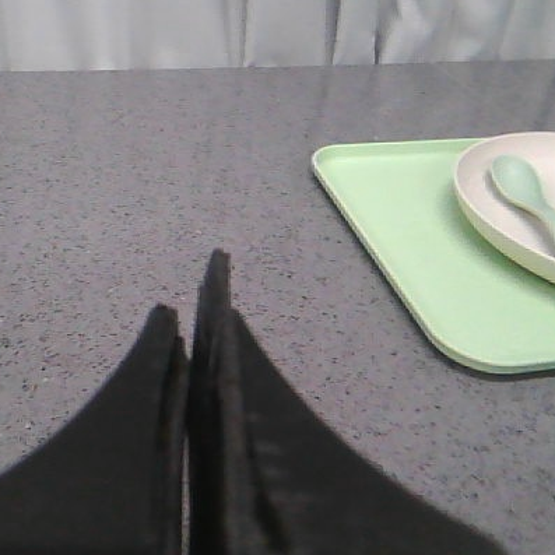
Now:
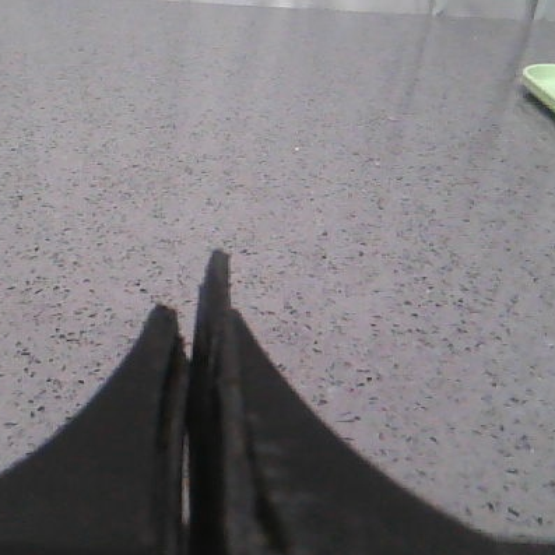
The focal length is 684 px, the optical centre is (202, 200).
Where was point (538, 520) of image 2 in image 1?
out of view
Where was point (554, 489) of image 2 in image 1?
out of view
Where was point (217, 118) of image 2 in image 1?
[37, 253]
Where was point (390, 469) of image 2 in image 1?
out of view
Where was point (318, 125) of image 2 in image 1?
[133, 249]
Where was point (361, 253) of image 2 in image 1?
hidden
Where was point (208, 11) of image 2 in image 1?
[29, 83]
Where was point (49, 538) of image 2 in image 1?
on the gripper
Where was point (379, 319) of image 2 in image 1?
hidden
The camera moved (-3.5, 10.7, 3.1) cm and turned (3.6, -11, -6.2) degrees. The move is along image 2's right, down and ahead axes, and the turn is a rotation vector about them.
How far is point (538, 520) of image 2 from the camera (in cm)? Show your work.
Match in image 1: out of view, so can't triangulate
Estimated depth: about 17.6 cm
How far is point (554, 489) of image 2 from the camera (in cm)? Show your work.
Match in image 1: out of view, so can't triangulate
Estimated depth: about 18.5 cm
